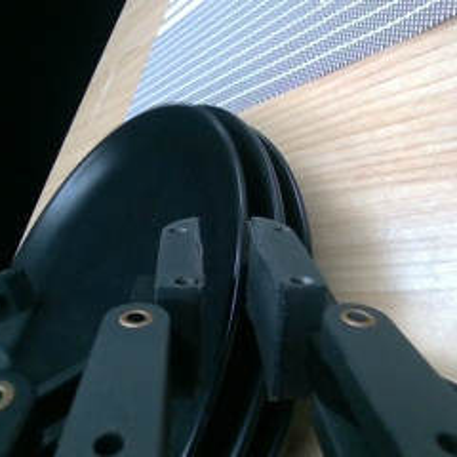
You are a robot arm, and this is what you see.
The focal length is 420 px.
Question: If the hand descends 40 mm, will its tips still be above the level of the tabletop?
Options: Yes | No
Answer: Yes

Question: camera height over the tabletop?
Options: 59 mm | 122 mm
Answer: 122 mm

